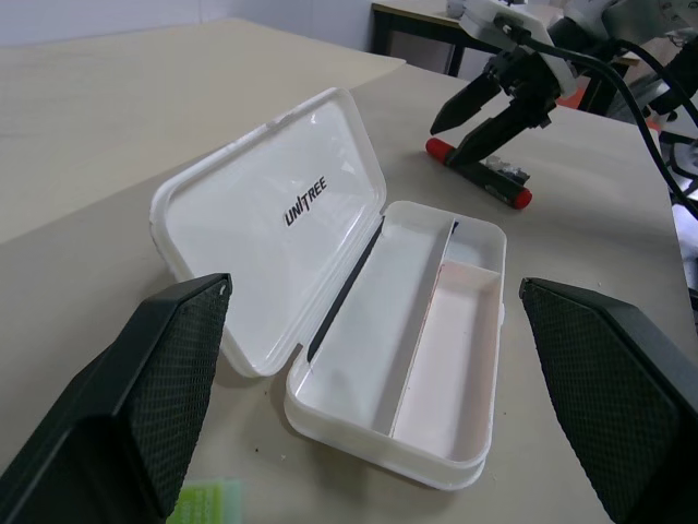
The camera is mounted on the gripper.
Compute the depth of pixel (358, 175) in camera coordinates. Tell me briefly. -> I'd estimate 0.277 m.
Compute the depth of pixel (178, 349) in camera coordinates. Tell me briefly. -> I'd estimate 0.072 m.
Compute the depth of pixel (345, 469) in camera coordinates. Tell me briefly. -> I'd estimate 0.163 m.
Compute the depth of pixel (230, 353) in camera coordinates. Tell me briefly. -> I'd estimate 0.162 m.
